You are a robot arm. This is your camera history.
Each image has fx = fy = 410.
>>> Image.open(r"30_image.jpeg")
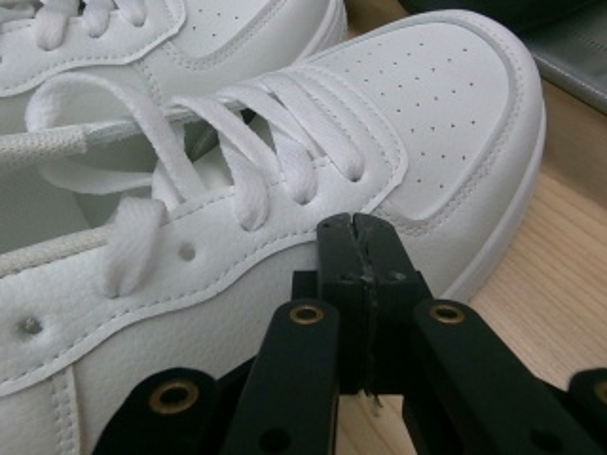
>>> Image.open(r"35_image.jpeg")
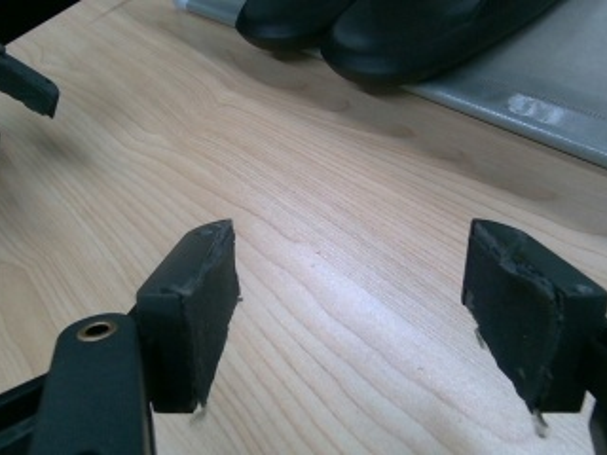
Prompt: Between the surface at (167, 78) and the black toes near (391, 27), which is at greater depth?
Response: The surface at (167, 78)

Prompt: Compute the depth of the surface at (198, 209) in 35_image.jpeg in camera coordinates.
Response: 25 cm

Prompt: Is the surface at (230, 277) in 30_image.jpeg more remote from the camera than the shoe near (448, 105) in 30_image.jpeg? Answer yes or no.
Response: No

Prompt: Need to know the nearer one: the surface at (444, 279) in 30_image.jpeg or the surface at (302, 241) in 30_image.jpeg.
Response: The surface at (302, 241) in 30_image.jpeg

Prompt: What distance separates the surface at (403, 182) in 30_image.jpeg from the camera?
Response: 12 cm

